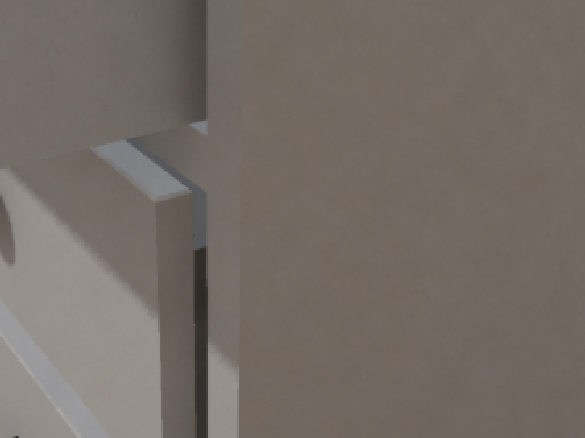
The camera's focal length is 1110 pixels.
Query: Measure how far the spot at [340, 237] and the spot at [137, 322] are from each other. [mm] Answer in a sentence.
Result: distance from the spot at [340, 237] to the spot at [137, 322] is roughly 69 mm
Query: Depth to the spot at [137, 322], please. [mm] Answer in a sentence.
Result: Looking through the camera, the spot at [137, 322] is about 333 mm away.
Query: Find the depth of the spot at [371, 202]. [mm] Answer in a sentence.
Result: The depth of the spot at [371, 202] is 313 mm.
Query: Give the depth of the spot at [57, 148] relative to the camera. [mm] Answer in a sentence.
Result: Judging by eye, the spot at [57, 148] is 279 mm from the camera.
